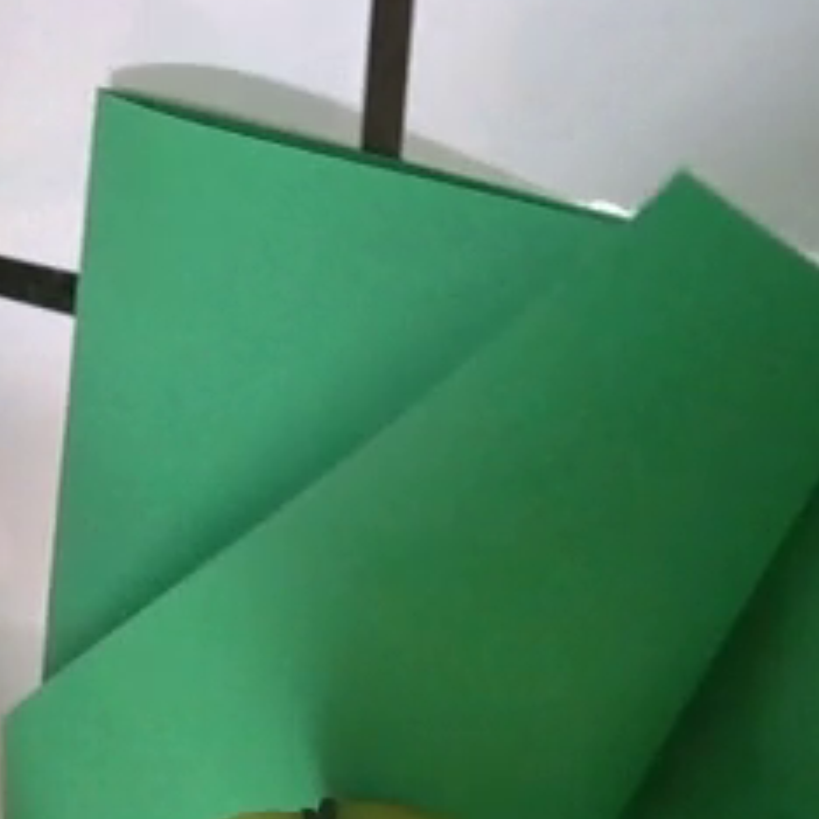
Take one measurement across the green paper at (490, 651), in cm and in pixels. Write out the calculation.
Real span ≈ 2.7 cm
Endpoints: (339, 467), (621, 811)
Apparent span = √((621 − 339)² + (811 − 467)²) = 445 px
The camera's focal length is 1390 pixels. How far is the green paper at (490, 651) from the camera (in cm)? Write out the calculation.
Distance from the camera = focal length × real span ÷ apparent span = 1390 × 2.7 ÷ 445 = 8.4 cm
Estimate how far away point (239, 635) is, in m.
0.098
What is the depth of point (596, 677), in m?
0.081
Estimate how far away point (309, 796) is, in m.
0.096
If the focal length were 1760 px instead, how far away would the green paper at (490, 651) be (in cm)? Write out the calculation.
Distance from the camera = focal length × real span ÷ apparent span = 1760 × 2.7 ÷ 445 = 10.7 cm
